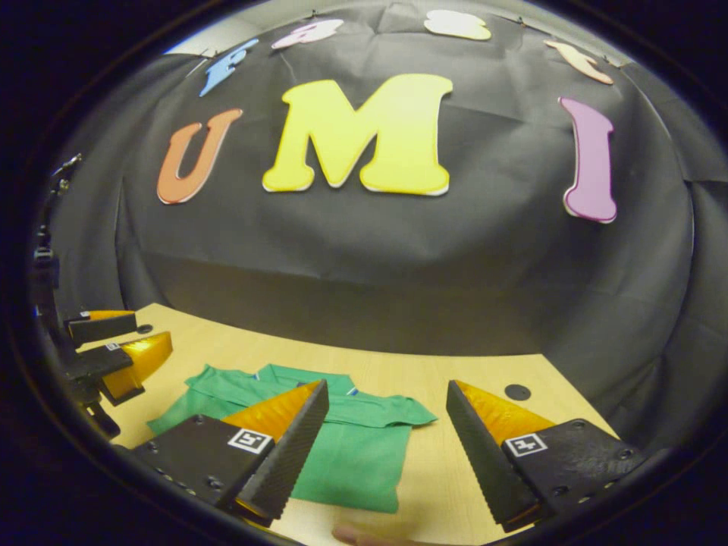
Looking at this photo, what's the depth of pixel (552,314)? About 38.1 cm.
i need the depth for pixel (253,122) Depth: 42.0 cm.
Between pixel (441,293) and pixel (524,384), how far is it? They're about 27.0 cm apart.
pixel (441,293) further than 60 cm from cam
Answer yes or no. no
Please tell me the depth of pixel (205,223) as seen from the camera. Its depth is about 46.0 cm.
Distance of pixel (575,356) from camera < 30 cm? Answer yes or no. no
pixel (412,354) further than 100 cm from cam
Answer yes or no. no
